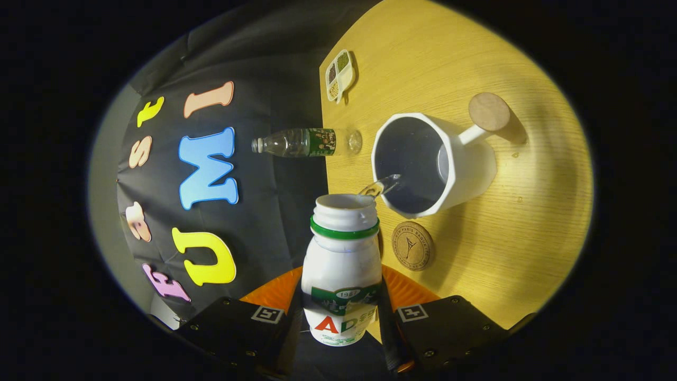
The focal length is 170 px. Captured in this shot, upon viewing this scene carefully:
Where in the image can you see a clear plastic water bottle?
[307,143]

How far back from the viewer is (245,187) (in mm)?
596

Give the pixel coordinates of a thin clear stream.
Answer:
[381, 186]

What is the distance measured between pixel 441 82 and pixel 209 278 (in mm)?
1006

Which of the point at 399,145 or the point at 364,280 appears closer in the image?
the point at 364,280

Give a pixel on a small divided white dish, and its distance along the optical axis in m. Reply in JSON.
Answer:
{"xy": [339, 75], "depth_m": 0.346}

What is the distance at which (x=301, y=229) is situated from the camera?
2.168 feet

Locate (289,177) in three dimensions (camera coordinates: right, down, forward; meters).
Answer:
(-0.208, -0.091, 0.647)

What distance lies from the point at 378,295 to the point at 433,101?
0.816 feet

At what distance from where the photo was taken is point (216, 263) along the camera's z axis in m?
0.54

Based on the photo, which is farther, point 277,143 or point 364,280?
point 277,143

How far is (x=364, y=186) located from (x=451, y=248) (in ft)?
0.79

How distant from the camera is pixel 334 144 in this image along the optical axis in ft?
1.03

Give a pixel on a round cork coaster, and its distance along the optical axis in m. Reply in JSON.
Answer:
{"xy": [413, 246], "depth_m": 0.253}

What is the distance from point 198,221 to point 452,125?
0.83 meters

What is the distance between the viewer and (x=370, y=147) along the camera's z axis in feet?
1.08

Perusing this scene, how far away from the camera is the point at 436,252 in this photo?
0.723 ft

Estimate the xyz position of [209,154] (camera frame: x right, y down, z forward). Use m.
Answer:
(-0.556, -0.203, 0.541)

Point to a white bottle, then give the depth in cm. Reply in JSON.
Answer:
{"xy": [342, 264], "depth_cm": 9.1}

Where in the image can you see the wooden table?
(528, 211)

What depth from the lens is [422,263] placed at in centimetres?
23.9

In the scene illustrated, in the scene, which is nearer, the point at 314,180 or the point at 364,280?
the point at 364,280

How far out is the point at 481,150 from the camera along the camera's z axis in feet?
0.32
